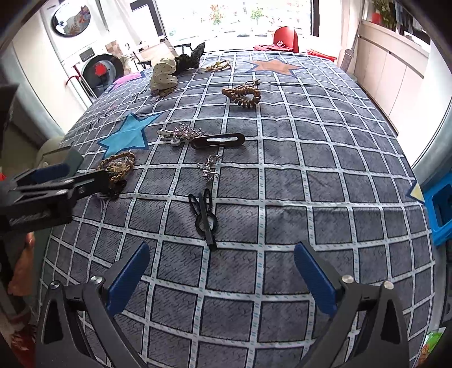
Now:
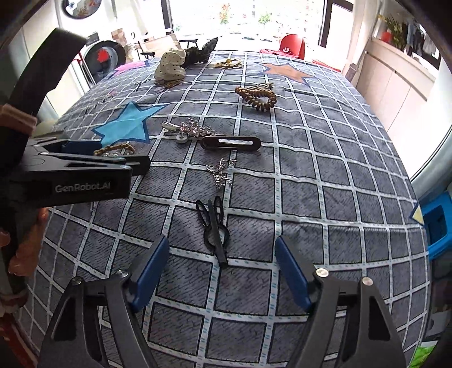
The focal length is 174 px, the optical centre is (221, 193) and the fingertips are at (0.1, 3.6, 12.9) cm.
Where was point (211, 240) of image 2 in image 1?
[201, 227]
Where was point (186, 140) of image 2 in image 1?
[179, 143]
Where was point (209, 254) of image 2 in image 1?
[200, 239]
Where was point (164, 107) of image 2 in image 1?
[159, 115]
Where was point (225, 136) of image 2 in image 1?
[212, 135]
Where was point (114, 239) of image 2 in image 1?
[121, 233]
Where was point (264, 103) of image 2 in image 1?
[249, 100]
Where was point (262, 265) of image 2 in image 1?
[248, 247]
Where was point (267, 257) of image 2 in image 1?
[252, 239]
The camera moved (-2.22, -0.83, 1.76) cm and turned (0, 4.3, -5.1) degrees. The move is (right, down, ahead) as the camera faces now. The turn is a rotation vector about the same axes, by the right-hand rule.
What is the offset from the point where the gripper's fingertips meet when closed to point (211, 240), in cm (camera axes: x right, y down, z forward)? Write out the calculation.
In image 1: (201, 227)
Lens distortion: small
With the camera's turn undone = (201, 227) rotated by (0, -4.3, 5.1) degrees = (185, 225)
Parallax in x = 185 - 211 = -26 px
Pixels from centre = 185 - 221 = -36 px
Depth = (focal length · move right - pixels from centre · move ahead) / parallax = (174 · (-2.22) - (-36) · 1.76) / (-26) = (-386.28 - (-63.36)) / (-26) = -322.92 / (-26) = 12.4 cm
Right of the camera = (x - centre x) · depth / focal length = (211 - 221) · 12.4 / 174 = -0.7 cm
Down from the camera = (y - centre y) · depth / focal length = (240 - 193) · 12.4 / 174 = 3.3 cm
Offset = (right, down, depth) - fingertips = (-0.7, 3.3, 12.4) - (0.1, 3.6, 12.9) = (-0.8, -0.3, -0.5) cm
If I closed now, would that point be between the fingertips? yes
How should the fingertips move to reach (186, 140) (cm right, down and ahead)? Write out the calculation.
In image 1: (179, 143)
Lens distortion: small
With the camera's turn undone = (179, 143) rotated by (0, -4.3, 5.1) degrees = (170, 138)
Parallax in x = 170 - 186 = -16 px
Pixels from centre = 170 - 221 = -51 px
Depth = (focal length · move right - pixels from centre · move ahead) / parallax = (174 · (-2.22) - (-51) · 1.76) / (-16) = (-386.28 - (-89.76)) / (-16) = -296.52 / (-16) = 18.5 cm
Right of the camera ≈ -3.9 cm
Down from the camera ≈ -5.9 cm
Offset = (right, down, depth) - fingertips = (-3.9, -5.9, 18.5) - (0.1, 3.6, 12.9) = (-4.0, -9.5, 5.6) cm
If I closed now, would that point be between the fingertips? no
